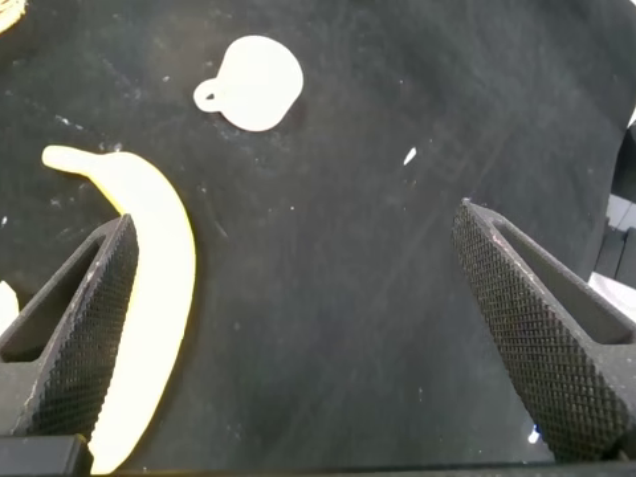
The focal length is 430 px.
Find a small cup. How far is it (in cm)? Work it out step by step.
Location: (252, 92)
Opposite edges: (227, 118), (285, 46)
Span in the image = sqrt((285 - 227)^2 + (118 - 46)^2) = 92 px
True span ≈ 6.4 cm
Depth = focal length * true span / span in the image = 430 * 6.4 / 92 = 29.9 cm
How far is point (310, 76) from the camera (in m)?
0.349
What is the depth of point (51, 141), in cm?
26.2
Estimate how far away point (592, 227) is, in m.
0.411
